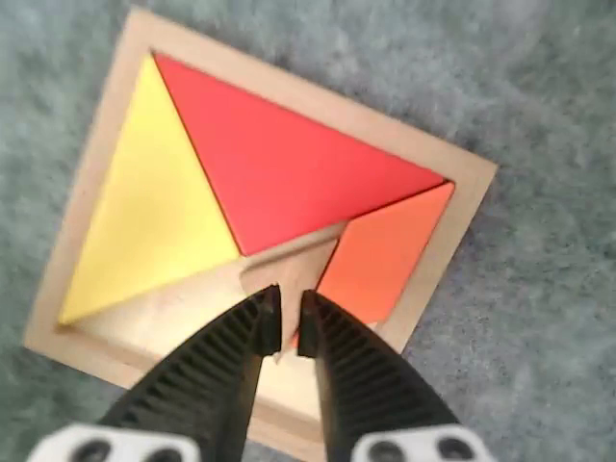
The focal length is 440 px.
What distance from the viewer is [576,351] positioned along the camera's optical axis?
151 mm

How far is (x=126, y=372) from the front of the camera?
153 mm

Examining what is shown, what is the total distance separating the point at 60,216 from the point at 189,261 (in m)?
0.050

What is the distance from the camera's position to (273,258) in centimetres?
14.5

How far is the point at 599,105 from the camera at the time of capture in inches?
5.27

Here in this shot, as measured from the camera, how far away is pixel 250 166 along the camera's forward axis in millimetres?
137

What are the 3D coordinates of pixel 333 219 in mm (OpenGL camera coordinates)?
(10, 2, -138)

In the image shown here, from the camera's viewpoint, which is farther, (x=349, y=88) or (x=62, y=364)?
(x=62, y=364)

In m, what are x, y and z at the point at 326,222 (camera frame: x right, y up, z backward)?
(0.008, 0.001, -0.139)

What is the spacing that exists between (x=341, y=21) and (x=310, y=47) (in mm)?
12

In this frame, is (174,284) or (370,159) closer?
(370,159)

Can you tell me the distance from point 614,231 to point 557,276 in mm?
22

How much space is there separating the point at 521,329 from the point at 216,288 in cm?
10.6

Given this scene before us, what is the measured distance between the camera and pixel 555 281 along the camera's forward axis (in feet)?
0.481

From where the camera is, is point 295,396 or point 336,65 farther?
point 295,396

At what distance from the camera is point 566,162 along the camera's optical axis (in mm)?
138

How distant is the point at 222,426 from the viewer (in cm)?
7.8

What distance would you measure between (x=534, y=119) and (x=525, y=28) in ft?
0.089

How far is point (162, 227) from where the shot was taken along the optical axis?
5.65 inches

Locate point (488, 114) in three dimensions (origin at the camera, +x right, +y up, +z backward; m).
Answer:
(0.058, 0.035, -0.137)
